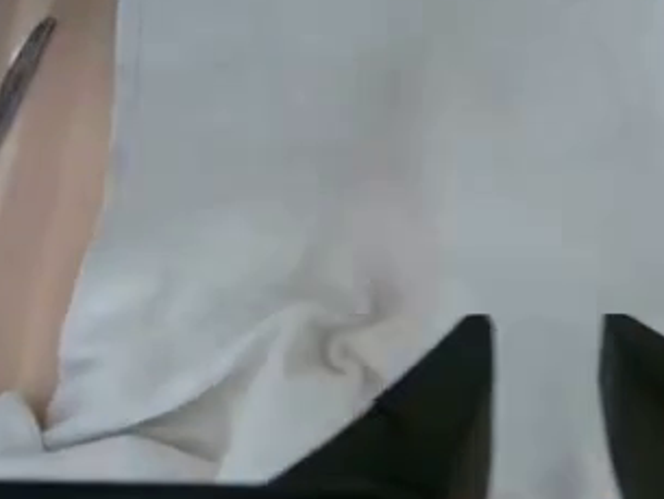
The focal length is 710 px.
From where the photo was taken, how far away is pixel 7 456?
1.554 ft

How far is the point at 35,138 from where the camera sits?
0.56 m

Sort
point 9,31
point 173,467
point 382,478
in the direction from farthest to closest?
1. point 9,31
2. point 173,467
3. point 382,478

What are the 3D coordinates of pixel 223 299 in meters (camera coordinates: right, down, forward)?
(-0.069, 0.033, 0.490)

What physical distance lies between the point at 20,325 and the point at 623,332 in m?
0.51

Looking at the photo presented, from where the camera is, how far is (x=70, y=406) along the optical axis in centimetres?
49.0

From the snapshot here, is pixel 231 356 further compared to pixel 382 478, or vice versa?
pixel 231 356

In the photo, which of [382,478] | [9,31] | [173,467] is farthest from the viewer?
[9,31]

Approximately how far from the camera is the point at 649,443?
0.08 m

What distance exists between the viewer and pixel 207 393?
0.48 metres

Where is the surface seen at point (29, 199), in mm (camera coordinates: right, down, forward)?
(-212, -37, 552)

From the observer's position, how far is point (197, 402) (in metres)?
0.48

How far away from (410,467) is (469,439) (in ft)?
0.04

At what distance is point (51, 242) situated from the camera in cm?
53.9

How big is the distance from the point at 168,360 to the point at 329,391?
0.11 metres

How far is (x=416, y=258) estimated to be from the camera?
0.43 meters

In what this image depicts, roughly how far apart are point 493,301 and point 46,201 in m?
0.33

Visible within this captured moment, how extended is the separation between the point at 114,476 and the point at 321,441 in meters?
0.12

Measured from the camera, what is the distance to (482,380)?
0.270 ft

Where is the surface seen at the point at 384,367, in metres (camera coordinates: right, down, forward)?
(0.034, 0.073, 0.445)

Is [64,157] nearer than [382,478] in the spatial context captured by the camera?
No

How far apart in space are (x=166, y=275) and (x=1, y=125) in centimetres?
18.7
